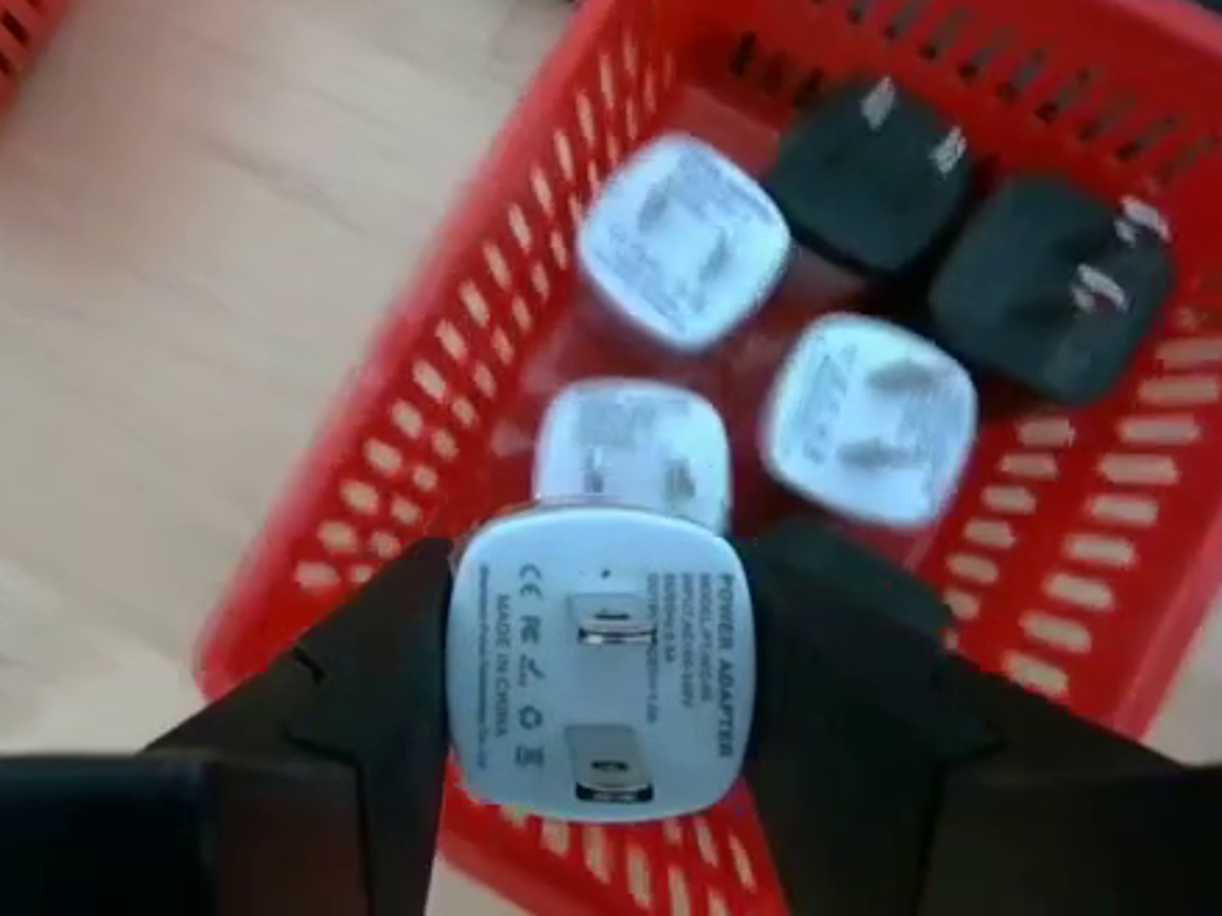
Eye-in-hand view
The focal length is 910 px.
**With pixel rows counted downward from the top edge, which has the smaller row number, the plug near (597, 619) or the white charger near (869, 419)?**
The white charger

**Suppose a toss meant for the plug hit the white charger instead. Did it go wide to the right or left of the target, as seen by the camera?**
Right

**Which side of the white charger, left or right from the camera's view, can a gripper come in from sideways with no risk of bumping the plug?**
Right

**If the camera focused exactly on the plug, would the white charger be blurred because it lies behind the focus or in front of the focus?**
Behind the focus

